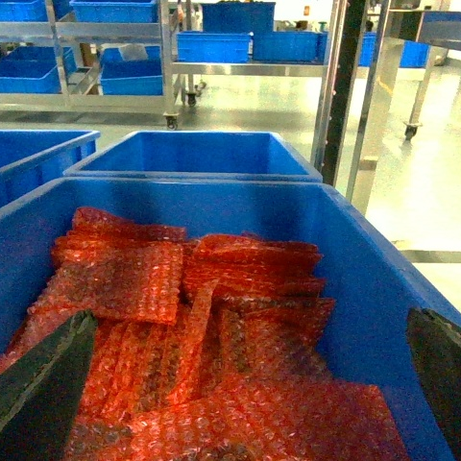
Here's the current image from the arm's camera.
Do I correct left or right to get aligned with the red packets at (189,335)?
left
How much higher or lower than the tool line is the red packets at (189,335), as seen by the wrist camera?
158 millimeters down
How far to the left or right of where the gripper is pointing is the packet tote at (351,249)?
110 millimeters right
Along the gripper's pointing direction, how far is the fingertip plane from the red packets at (189,335)?
about 158 millimeters
